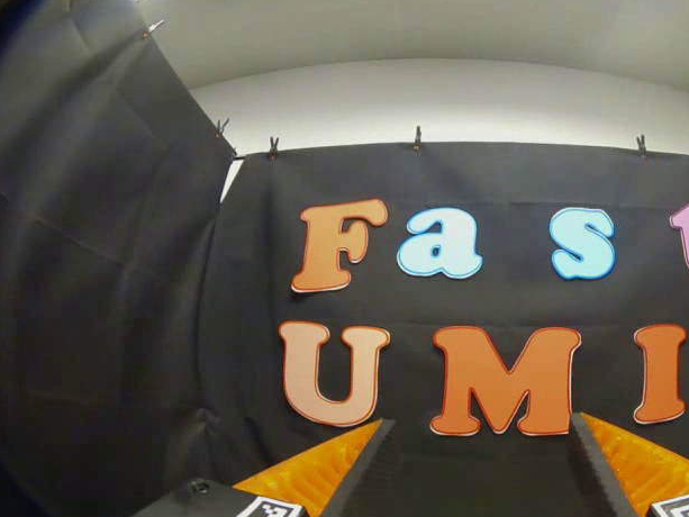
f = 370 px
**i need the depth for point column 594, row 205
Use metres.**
0.82

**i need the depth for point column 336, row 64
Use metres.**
2.56

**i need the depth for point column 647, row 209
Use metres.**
0.75

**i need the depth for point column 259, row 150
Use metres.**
1.47

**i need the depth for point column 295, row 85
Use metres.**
2.58

